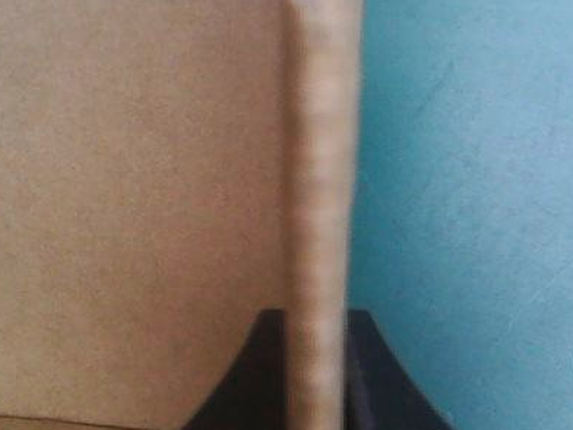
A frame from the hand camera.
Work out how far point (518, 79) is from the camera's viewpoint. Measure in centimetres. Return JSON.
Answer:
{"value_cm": 27.6}
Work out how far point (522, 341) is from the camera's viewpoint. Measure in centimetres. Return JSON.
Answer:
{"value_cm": 27.0}
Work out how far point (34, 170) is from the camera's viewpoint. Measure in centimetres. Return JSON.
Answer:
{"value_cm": 19.7}
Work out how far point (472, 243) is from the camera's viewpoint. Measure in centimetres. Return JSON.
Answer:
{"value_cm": 27.6}
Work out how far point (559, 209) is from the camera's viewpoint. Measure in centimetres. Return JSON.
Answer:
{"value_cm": 27.1}
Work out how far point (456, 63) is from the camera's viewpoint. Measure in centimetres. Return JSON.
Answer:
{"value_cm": 28.1}
